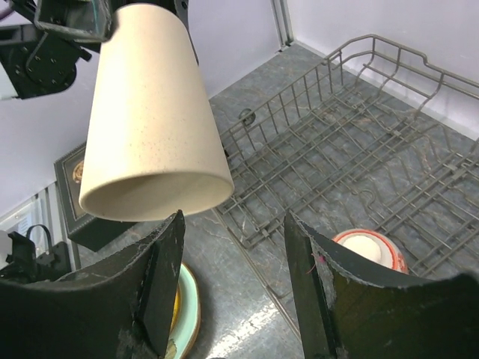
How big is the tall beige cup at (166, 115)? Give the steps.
True span: about 14.1 cm
Opposite edges: (152, 219), (179, 20)
Span in the image = sqrt((179 - 152)^2 + (219 - 20)^2) = 201 px
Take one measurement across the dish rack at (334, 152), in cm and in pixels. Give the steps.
True span: about 43.2 cm
Opposite edges: (222, 222), (465, 138)
Span in the image = sqrt((465 - 222)^2 + (222 - 138)^2) = 257 px
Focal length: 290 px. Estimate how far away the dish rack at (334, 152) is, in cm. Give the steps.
Depth = focal length * true span / span in the image = 290 * 43.2 / 257 = 48.7 cm
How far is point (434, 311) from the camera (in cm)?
4.2
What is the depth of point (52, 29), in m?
0.21
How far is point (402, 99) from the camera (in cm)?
56.0
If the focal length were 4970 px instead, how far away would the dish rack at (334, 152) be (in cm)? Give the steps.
Depth = focal length * true span / span in the image = 4970 * 43.2 / 257 = 835.4 cm
